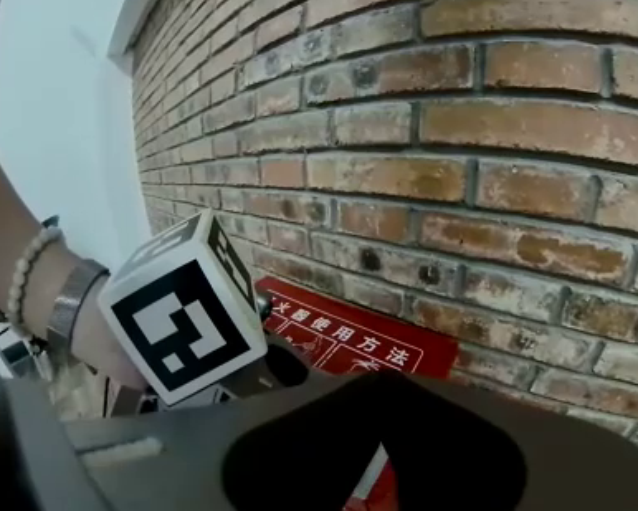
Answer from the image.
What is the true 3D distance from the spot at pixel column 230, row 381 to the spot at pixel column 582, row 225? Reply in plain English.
A straight line from the spot at pixel column 230, row 381 to the spot at pixel column 582, row 225 would be 308 mm long.
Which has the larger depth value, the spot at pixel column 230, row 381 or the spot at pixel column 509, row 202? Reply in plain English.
Measured from the camera, the farther of the spot at pixel column 230, row 381 and the spot at pixel column 509, row 202 is the spot at pixel column 509, row 202.
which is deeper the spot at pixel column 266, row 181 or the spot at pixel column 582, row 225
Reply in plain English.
Depth comparison of the spot at pixel column 266, row 181 and the spot at pixel column 582, row 225: the farther is the spot at pixel column 266, row 181.
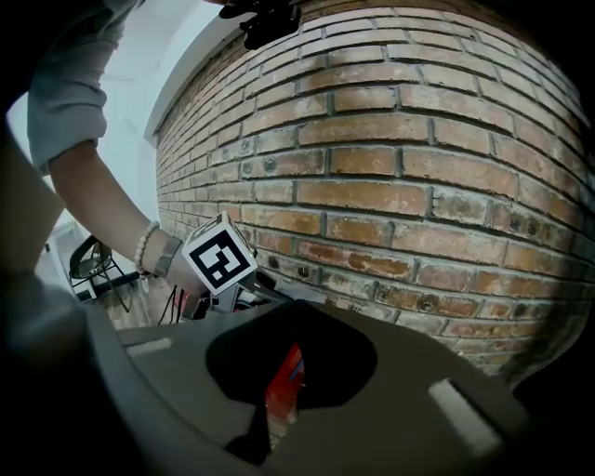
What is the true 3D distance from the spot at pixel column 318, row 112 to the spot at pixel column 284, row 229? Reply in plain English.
A straight line from the spot at pixel column 318, row 112 to the spot at pixel column 284, row 229 would be 255 mm long.
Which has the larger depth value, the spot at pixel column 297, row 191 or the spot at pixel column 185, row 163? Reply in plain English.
Measured from the camera, the farther of the spot at pixel column 297, row 191 and the spot at pixel column 185, row 163 is the spot at pixel column 185, row 163.
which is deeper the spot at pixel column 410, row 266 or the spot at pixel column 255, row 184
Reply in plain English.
Depth comparison of the spot at pixel column 410, row 266 and the spot at pixel column 255, row 184: the farther is the spot at pixel column 255, row 184.
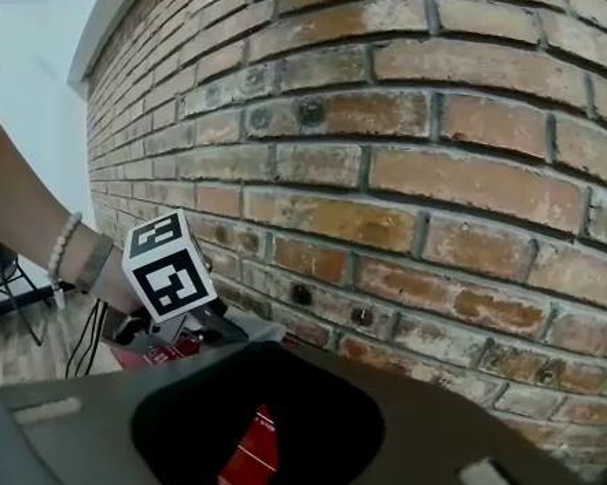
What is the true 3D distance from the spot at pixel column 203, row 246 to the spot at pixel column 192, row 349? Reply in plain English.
A straight line from the spot at pixel column 203, row 246 to the spot at pixel column 192, row 349 would be 202 mm long.
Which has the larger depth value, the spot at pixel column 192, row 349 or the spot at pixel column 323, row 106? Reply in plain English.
Measured from the camera, the farther of the spot at pixel column 192, row 349 and the spot at pixel column 323, row 106 is the spot at pixel column 192, row 349.
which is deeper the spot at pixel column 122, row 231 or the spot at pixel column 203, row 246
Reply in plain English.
Depth comparison of the spot at pixel column 122, row 231 and the spot at pixel column 203, row 246: the farther is the spot at pixel column 122, row 231.
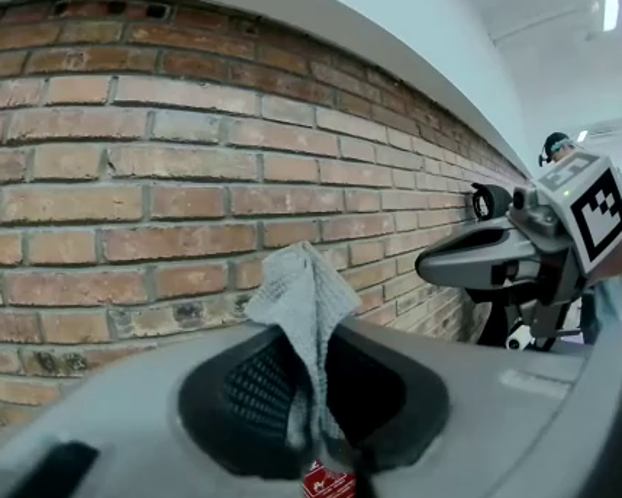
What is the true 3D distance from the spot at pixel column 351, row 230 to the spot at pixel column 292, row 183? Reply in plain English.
A straight line from the spot at pixel column 351, row 230 to the spot at pixel column 292, row 183 would be 173 mm long.
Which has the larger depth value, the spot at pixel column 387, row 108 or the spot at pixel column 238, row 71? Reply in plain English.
Measured from the camera, the farther of the spot at pixel column 387, row 108 and the spot at pixel column 238, row 71 is the spot at pixel column 387, row 108.
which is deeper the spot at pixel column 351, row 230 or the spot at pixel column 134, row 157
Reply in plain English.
Depth comparison of the spot at pixel column 351, row 230 and the spot at pixel column 134, row 157: the farther is the spot at pixel column 351, row 230.
